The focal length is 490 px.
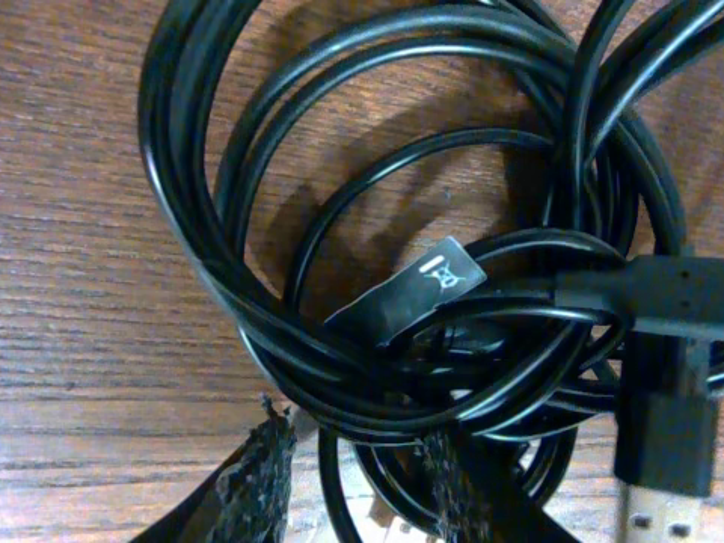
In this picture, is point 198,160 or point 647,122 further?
point 647,122

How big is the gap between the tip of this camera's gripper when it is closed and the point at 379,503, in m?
0.024

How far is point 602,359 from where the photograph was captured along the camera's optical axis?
0.309ft

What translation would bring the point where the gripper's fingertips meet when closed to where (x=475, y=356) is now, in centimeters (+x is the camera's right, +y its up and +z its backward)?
(2.0, 1.8, 0.3)

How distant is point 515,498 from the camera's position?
2.54 inches

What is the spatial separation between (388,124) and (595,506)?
0.110 metres

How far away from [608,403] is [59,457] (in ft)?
0.347

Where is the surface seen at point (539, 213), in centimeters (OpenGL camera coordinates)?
(3.8, 1.2, -10.4)

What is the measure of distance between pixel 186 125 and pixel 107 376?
0.050m

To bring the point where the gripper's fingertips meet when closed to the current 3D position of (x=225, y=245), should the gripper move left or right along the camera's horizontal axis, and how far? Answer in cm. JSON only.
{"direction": "left", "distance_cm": 2.4}

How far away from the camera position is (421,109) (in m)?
0.097

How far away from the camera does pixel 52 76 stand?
0.083m

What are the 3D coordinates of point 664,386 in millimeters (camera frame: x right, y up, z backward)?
(52, -20, -82)

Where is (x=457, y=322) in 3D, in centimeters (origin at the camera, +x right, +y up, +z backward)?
(1.7, -0.9, -8.9)

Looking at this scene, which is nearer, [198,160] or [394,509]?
[198,160]

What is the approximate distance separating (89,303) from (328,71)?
6.1cm

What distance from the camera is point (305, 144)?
9.3 centimetres

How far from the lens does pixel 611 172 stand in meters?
0.100

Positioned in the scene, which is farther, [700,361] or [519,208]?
[519,208]

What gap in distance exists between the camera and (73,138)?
0.085 metres

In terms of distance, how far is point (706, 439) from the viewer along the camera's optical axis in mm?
81

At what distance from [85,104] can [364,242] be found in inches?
2.17

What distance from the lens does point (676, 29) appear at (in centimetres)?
7.9

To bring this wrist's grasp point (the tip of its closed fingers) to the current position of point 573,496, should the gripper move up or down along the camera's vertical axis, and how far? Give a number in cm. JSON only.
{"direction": "down", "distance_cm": 2.4}

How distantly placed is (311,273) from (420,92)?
0.042 metres
